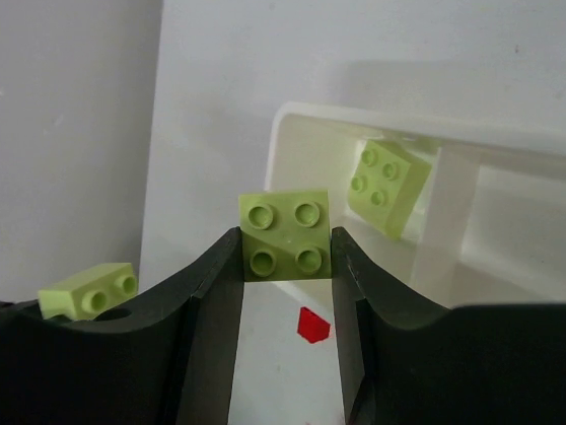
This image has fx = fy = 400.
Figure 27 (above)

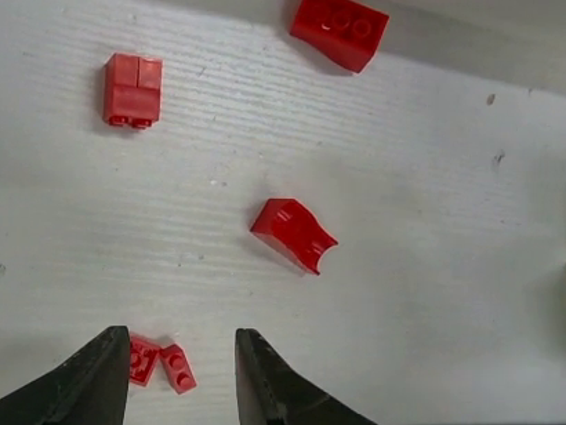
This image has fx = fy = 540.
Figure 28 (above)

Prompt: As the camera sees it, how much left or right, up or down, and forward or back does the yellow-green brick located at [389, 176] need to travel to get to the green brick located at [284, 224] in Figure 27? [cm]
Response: left by 5.0cm / down by 1.8cm / back by 5.9cm

